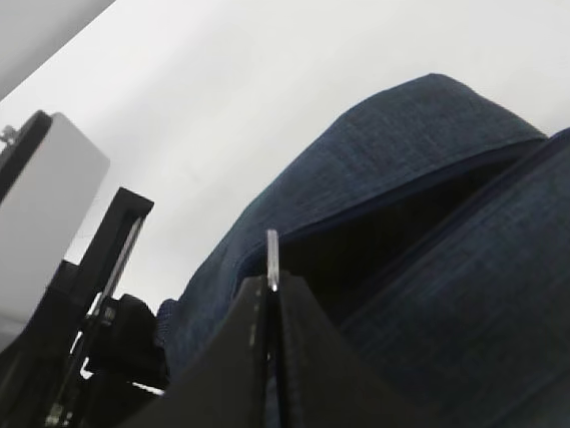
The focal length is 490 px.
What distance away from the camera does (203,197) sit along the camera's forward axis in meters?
0.477

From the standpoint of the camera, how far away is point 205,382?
0.074 meters

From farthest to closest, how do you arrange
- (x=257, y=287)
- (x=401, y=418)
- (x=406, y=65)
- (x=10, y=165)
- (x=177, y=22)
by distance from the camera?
(x=177, y=22), (x=406, y=65), (x=10, y=165), (x=257, y=287), (x=401, y=418)

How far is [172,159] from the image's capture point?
0.516 meters

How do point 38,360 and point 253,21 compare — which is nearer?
point 38,360

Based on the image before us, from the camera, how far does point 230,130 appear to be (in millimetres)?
505

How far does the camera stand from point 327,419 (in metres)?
0.064

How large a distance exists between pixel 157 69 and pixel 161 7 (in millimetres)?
113

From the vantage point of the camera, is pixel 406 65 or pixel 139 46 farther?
pixel 139 46

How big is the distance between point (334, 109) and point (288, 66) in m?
0.085

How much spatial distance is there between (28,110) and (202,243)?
0.370 meters

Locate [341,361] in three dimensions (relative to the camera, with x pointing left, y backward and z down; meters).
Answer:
(-0.009, -0.080, 0.024)

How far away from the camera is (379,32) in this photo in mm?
493

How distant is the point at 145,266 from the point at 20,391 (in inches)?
11.58

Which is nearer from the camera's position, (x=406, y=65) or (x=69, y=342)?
(x=69, y=342)

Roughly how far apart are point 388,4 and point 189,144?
9.89 inches

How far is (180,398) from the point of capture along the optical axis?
0.070 meters

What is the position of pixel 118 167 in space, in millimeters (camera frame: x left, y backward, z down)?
(183, -540, -51)

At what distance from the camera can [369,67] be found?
1.567 feet

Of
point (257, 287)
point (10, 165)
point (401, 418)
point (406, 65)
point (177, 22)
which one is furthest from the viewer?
point (177, 22)

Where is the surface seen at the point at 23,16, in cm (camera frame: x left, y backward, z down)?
(34.6, -64.6, -26.1)

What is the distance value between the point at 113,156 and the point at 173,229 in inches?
5.57

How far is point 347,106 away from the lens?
1.530 ft
